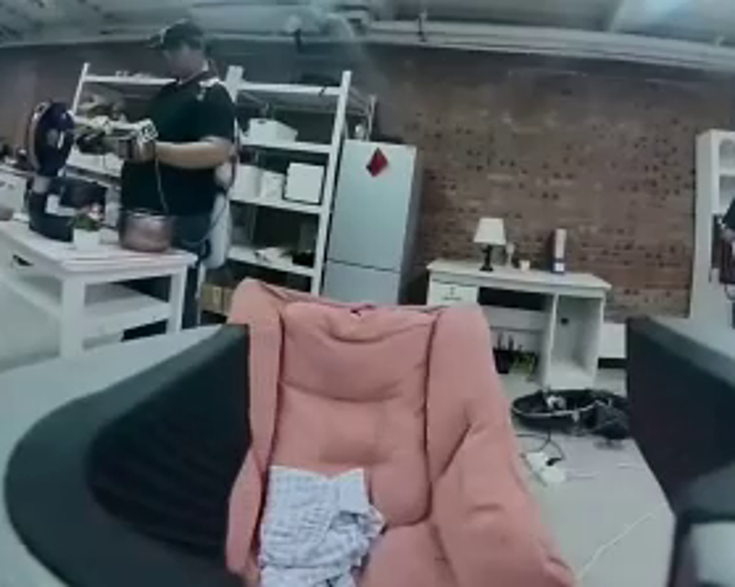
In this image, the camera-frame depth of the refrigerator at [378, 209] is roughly 2.68 m.
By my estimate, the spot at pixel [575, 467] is 1.77 m from the camera.
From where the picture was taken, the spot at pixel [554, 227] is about 2.93 m away.
